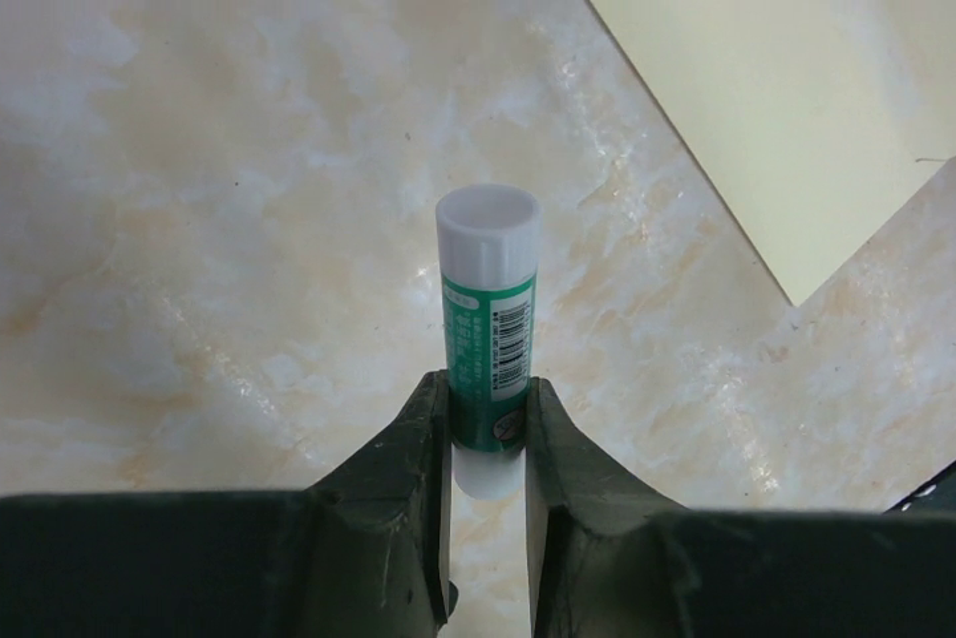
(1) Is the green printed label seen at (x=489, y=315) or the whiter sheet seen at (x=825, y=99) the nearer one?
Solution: The green printed label.
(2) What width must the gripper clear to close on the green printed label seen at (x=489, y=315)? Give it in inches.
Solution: Approximately 0.7 in.
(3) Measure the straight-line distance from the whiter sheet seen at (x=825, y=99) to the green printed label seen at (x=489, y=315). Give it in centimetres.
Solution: Approximately 24.1 cm.
